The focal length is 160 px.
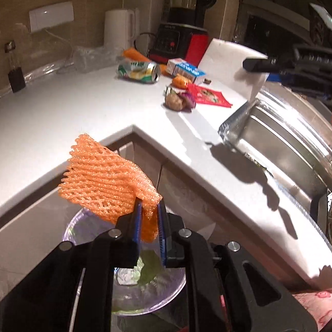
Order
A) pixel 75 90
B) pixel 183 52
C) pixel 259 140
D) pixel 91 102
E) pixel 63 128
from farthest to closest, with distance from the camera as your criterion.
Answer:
pixel 259 140 > pixel 183 52 > pixel 75 90 > pixel 91 102 > pixel 63 128

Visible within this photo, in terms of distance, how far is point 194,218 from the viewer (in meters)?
0.30

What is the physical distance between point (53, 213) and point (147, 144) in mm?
232

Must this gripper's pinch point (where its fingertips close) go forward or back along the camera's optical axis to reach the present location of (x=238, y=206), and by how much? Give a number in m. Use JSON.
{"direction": "forward", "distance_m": 0.060}

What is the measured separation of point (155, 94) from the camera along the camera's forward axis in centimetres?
34.8

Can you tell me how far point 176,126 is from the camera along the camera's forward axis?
272 mm

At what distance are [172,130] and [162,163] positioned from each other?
0.06 m

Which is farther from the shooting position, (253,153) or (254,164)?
(253,153)

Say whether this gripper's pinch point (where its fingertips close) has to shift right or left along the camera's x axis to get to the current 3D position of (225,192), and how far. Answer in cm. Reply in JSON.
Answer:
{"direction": "right", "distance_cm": 9.5}

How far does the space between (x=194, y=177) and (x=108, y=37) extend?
68.2cm

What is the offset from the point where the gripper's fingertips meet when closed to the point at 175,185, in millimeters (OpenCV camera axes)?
(31, 0, 156)

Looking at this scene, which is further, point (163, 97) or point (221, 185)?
point (163, 97)

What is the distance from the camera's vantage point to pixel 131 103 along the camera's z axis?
0.30m

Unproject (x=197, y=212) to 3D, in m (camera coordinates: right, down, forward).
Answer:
(0.059, 0.086, 0.278)

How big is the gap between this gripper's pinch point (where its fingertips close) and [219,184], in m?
0.12

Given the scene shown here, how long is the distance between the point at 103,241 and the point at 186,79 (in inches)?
17.30

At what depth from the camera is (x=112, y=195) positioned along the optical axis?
121mm

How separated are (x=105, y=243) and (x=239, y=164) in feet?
0.77

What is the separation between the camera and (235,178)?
0.22 m

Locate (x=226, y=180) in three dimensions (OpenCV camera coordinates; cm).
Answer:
(8.7, 2.1, 21.4)

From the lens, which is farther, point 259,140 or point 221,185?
point 259,140

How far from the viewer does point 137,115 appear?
0.28 meters

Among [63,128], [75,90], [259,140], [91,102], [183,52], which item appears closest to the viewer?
[63,128]

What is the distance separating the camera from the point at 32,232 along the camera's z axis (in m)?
0.21

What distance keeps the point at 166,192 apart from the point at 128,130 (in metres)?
0.15

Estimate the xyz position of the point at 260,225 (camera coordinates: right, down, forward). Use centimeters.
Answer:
(13.0, 8.0, 17.5)

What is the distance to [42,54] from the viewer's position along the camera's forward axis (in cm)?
36.8
